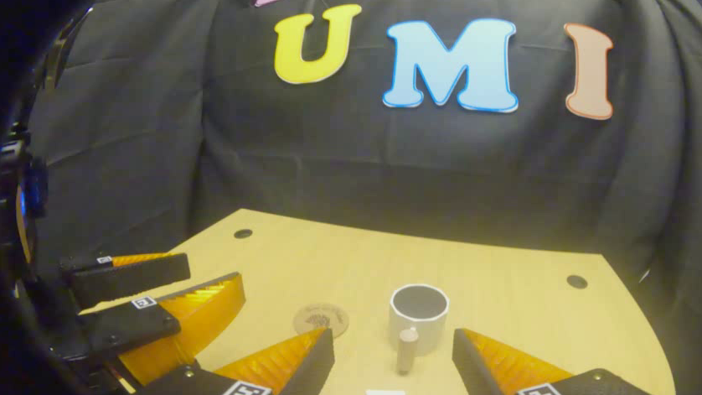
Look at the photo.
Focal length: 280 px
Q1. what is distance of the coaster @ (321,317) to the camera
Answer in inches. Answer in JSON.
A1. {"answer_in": 16.6}

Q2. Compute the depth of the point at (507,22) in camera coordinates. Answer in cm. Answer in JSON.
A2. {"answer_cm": 51.6}

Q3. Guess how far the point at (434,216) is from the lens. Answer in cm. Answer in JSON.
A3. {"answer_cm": 76.2}

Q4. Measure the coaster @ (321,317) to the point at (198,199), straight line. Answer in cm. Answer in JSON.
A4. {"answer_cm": 102.6}

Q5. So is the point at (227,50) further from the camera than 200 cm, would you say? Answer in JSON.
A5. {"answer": false}

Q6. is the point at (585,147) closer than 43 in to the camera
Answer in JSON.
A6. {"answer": true}

